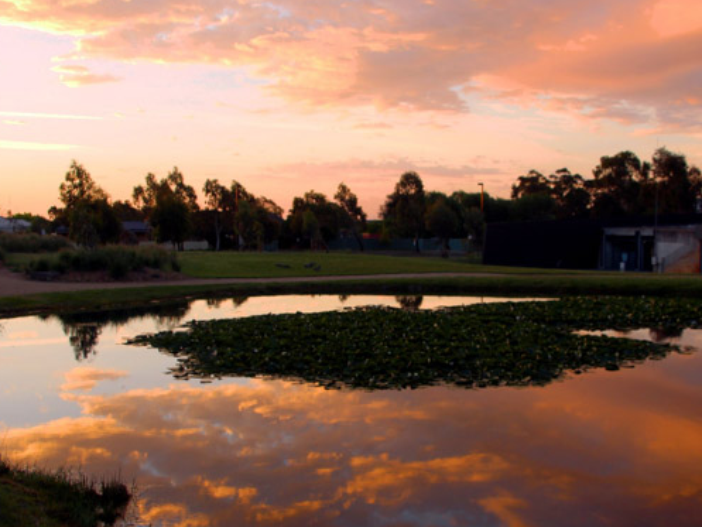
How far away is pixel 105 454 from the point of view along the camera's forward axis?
979 centimetres

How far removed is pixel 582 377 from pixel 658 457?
477 cm

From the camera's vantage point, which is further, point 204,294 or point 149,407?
point 204,294

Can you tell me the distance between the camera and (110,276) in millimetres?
34411

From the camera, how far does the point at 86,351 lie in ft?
59.3

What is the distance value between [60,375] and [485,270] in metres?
32.2

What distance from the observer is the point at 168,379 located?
14367 millimetres

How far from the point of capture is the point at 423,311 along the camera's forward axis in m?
23.3

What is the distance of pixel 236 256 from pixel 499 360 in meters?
39.2

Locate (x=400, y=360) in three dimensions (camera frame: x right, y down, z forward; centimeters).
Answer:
(104, 204, 1486)

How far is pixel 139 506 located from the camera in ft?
26.1

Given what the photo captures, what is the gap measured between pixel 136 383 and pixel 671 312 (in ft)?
54.9

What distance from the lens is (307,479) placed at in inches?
334

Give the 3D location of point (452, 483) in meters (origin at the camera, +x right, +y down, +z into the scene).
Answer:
(1.19, 2.57, 8.19)

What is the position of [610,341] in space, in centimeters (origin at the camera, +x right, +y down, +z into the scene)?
(638, 191, 1704)

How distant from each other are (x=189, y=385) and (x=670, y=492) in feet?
29.6

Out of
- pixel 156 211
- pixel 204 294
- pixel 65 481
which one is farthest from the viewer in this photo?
pixel 156 211

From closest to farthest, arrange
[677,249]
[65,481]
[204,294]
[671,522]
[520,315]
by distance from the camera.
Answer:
[671,522]
[65,481]
[520,315]
[204,294]
[677,249]

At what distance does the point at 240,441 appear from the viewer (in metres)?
10.0

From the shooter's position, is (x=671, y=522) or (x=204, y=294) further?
(x=204, y=294)

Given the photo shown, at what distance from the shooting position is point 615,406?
1128 centimetres

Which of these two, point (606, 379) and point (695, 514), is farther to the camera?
point (606, 379)

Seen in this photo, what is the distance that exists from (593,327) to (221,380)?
11.2 meters
